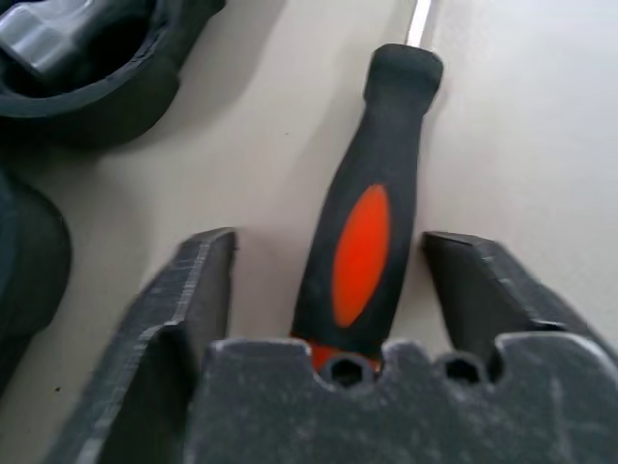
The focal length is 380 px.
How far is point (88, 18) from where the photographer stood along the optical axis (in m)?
0.098

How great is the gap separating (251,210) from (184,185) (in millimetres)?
20

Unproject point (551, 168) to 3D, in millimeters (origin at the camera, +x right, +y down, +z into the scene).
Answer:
(73, -18, 114)

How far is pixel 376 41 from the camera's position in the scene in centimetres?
12.2

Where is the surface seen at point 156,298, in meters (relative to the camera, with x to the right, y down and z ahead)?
(-0.026, 0.012, 0.065)

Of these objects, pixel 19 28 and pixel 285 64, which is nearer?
pixel 19 28

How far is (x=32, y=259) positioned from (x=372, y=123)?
88 mm

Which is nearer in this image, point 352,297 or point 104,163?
point 352,297

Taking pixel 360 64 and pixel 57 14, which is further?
pixel 360 64

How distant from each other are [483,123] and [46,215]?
0.409 ft

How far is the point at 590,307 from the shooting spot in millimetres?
103

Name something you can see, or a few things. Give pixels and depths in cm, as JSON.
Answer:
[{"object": "orange-black screwdriver", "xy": [362, 251], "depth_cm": 9.0}]

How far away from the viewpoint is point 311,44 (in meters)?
0.122

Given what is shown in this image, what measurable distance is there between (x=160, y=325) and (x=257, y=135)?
6.9 centimetres

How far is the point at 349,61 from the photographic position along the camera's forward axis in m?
0.120

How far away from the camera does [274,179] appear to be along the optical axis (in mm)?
110

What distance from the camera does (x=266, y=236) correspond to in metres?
0.106

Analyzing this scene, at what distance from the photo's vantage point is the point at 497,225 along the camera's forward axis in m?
0.109
